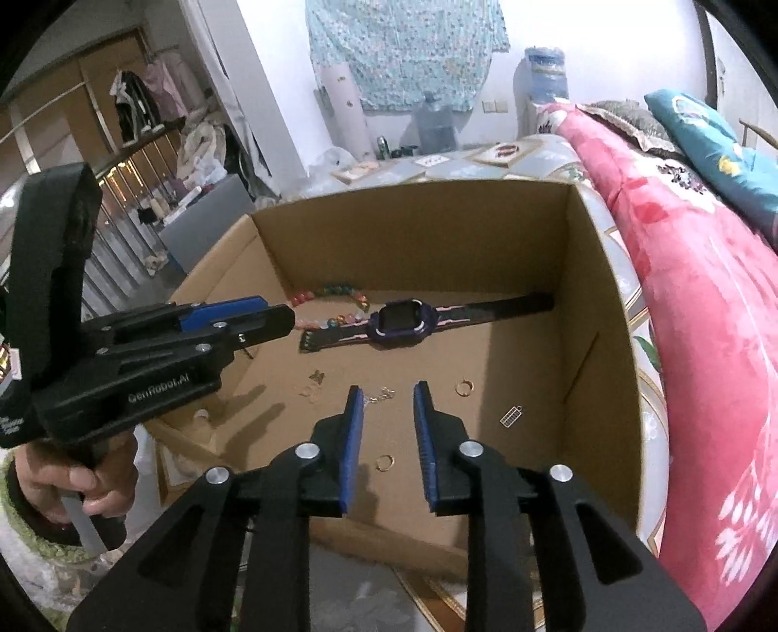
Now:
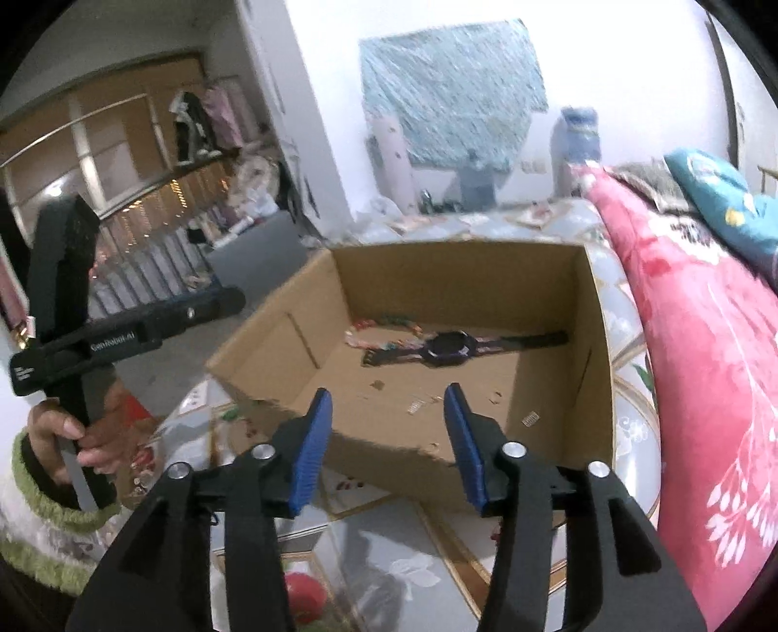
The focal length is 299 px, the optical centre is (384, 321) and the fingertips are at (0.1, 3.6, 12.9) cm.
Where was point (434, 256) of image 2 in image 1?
[384, 206]
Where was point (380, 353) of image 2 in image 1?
[318, 334]
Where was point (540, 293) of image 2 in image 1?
[518, 247]
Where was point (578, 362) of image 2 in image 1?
[574, 335]
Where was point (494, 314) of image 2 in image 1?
[459, 274]
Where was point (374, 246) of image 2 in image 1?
[314, 200]
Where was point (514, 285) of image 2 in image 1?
[482, 237]
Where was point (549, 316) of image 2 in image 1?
[530, 274]
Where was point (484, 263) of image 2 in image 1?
[445, 210]
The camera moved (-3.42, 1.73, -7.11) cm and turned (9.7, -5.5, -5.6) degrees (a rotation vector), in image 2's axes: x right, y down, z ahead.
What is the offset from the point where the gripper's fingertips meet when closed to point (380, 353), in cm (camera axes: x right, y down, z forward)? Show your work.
Match in image 1: (318, 334)
Lens distortion: small
Corrected for the turn = (318, 334) rotated by (-9.7, 5.5, 5.6) degrees = (343, 380)
Parallax in x = 343 - 380 = -37 px
Pixels from centre = 343 - 384 = -41 px
Depth = (focal length * move right - pixels from centre * move ahead) / parallax = (299 * (-3.42) - (-41) * (-7.11)) / (-37) = (-1022.58 - 291.51) / (-37) = -1314.09 / (-37) = 35.5 cm
Right of the camera = (x - centre x) * depth / focal length = (380 - 384) * 35.5 / 299 = -0.5 cm
Down from the camera = (y - centre y) * depth / focal length = (353 - 321) * 35.5 / 299 = 3.8 cm
From the fingertips = (right, down, depth) - fingertips = (-0.5, 3.8, 35.5) - (0.1, 3.6, 12.9) = (-0.6, 0.2, 22.6) cm
Is that point where the fingertips would close? no
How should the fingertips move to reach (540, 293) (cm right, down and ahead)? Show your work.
Match in image 1: (518, 247)
Lens distortion: too large to triangulate
Depth: about 28.3 cm
Right of the camera: about 16.4 cm
Down from the camera: about -2.9 cm
From the fingertips = (right, down, depth) - fingertips = (16.4, -2.9, 28.3) - (0.1, 3.6, 12.9) = (16.3, -6.5, 15.4) cm
Is that point where the fingertips would close? no
